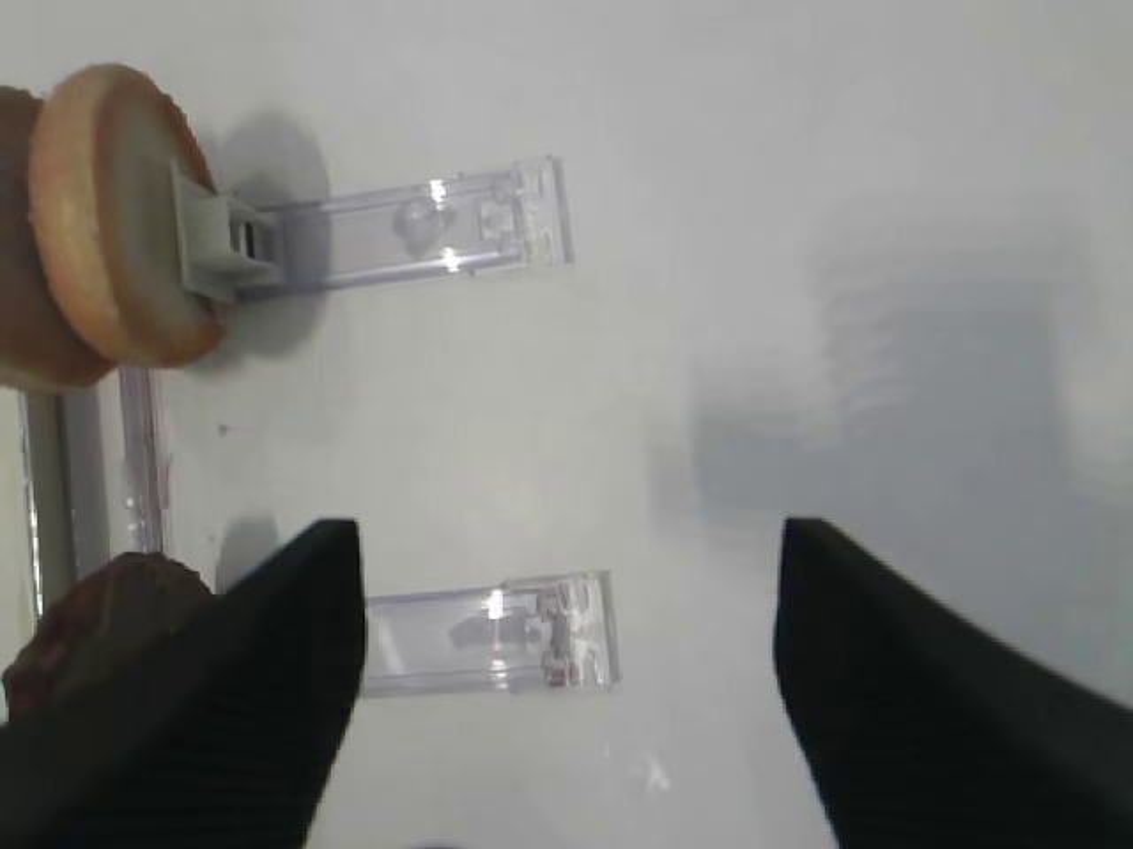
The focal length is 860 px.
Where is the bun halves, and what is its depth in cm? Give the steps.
Pixel: (98, 221)
Opposite edges: (112, 65), (134, 364)
Span in pixels = sqrt((134 - 112)^2 + (364 - 65)^2) = 300 px
True span ≈ 8.7 cm
Depth = focal length * true span / span in pixels = 860 * 8.7 / 300 = 24.9 cm
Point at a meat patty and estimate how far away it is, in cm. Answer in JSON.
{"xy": [107, 619], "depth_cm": 25.4}
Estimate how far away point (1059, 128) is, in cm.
28.0
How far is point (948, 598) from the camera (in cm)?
28.4
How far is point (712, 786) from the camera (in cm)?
29.6
